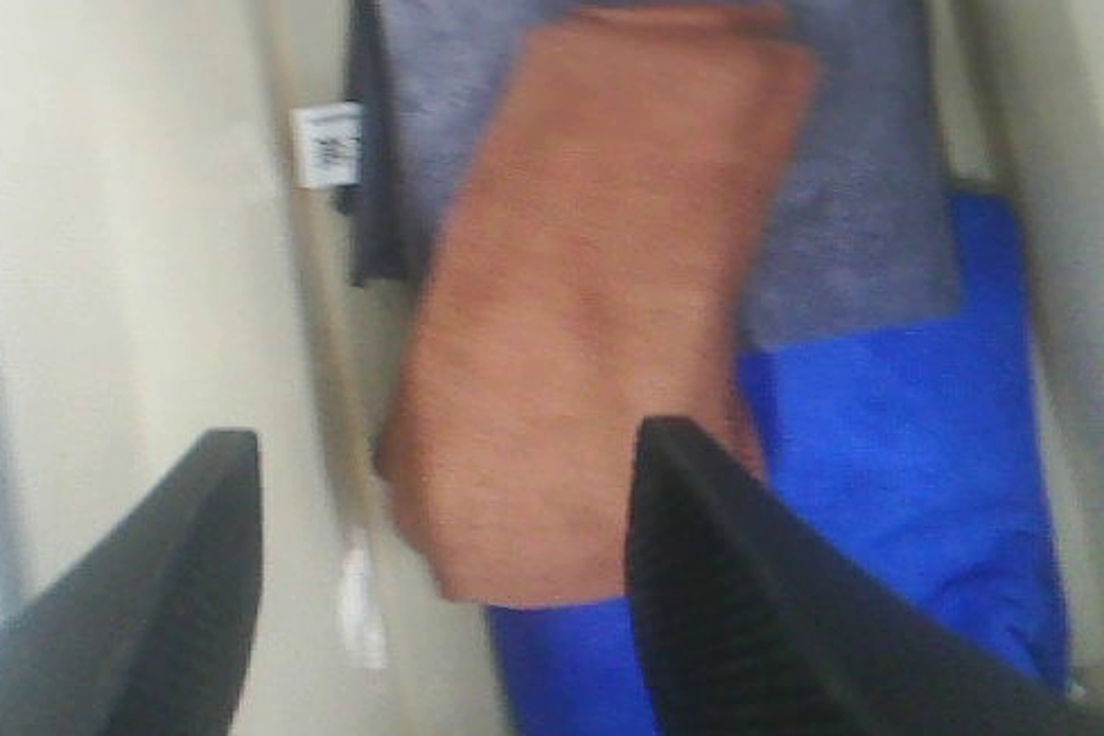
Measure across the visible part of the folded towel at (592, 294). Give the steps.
Real span ≈ 17.5 cm
Opposite edges: (550, 606), (631, 9)
Span in pixels = √((631 − 550)² + (606 − 9)²) = 602 px
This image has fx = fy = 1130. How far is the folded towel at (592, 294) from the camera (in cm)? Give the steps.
Depth = focal length × real span ÷ span in pixels = 1130 × 17.5 ÷ 602 = 32.8 cm
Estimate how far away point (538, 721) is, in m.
0.364
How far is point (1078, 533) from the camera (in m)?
0.358
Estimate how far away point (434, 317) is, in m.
0.322
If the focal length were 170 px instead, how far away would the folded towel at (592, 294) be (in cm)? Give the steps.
Depth = focal length × real span ÷ span in pixels = 170 × 17.5 ÷ 602 = 4.9 cm
